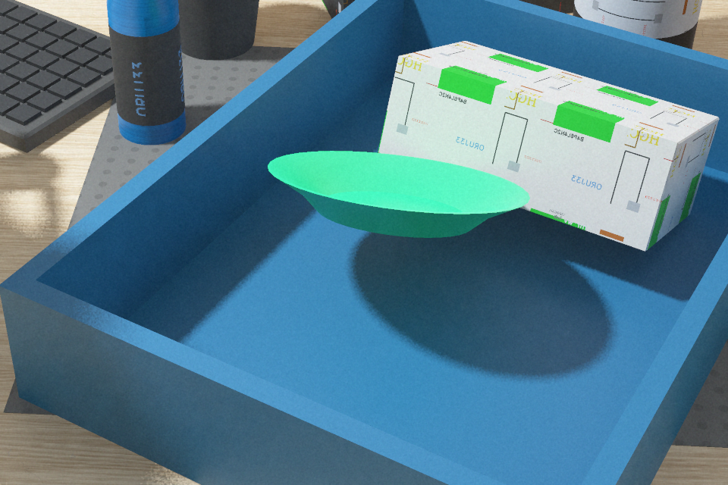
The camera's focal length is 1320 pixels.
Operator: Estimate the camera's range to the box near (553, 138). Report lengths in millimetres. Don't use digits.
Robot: Seven hundred forty millimetres.
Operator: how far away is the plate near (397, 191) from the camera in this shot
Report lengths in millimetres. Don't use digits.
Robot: Seven hundred fifty-three millimetres.
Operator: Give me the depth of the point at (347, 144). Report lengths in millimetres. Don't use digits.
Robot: Eight hundred sixty-five millimetres.
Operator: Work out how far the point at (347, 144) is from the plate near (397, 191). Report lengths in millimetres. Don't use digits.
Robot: One hundred twenty millimetres.
